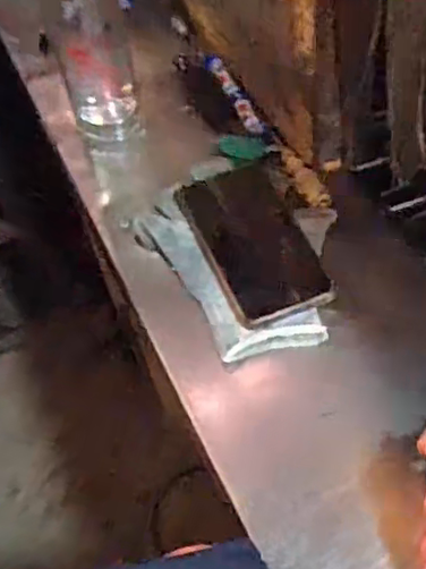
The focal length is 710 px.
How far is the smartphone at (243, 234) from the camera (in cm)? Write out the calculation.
Edges: (220, 172), (296, 313)
True size across the view ≈ 12.9 cm
Size in the image = √((296 − 220)² + (313 − 172)²) = 160 px
Depth = focal length × true size ÷ size in the image = 710 × 12.9 ÷ 160 = 57.2 cm
